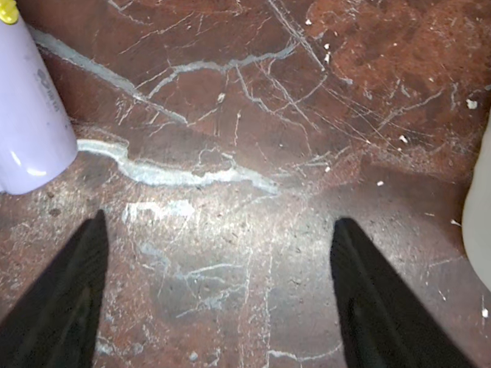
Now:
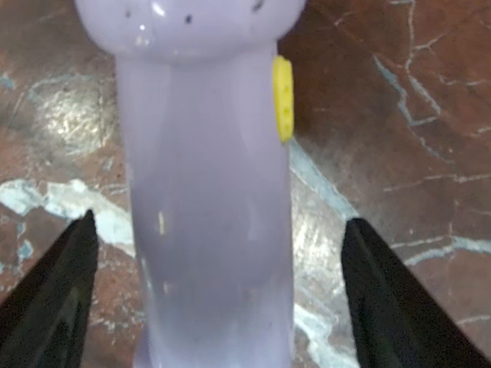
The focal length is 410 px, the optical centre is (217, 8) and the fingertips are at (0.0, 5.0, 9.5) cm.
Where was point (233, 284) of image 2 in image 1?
out of view
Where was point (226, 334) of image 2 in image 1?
[8, 134]
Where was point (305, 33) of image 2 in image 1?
out of view
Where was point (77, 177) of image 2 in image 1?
out of view
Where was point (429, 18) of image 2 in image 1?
out of view
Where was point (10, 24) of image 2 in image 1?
out of view
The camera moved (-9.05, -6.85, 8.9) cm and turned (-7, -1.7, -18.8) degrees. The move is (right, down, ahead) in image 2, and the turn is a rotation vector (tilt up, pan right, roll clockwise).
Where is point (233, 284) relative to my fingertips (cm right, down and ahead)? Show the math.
Same point in image 1: out of view, so can't triangulate
Depth: about 8.1 cm
Right of the camera: about 0.3 cm
Down from the camera: about 5.1 cm
Offset = (right, down, depth) - fingertips = (0.3, 5.1, 8.1) - (0.0, 5.0, 9.5) = (0.3, 0.1, -1.4) cm
Is that point where the fingertips would close? yes
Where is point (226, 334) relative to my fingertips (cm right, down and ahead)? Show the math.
Same point in image 1: (8, 134)
Lens distortion: small
With the camera's turn undone = (8, 134) rotated by (7, 1.7, 18.8) degrees = (6, 12)
Parallax in y = 12 - 334 = -322 px
Pixels from centre = 12 - 8 = 4 px
Depth = (focal length * move down - pixels from centre * move ahead) / parallax = (410 * (-6.85) - 4 * 8.9) / (-322) = (-2808.5 - 35.6) / (-322) = -2844.1 / (-322) = 8.8 cm
Right of the camera: about 0.2 cm
Down from the camera: about 6.6 cm
Offset = (right, down, depth) - fingertips = (0.2, 6.6, 8.8) - (0.0, 5.0, 9.5) = (0.2, 1.6, -0.7) cm
Is that point where the fingertips would close? maybe
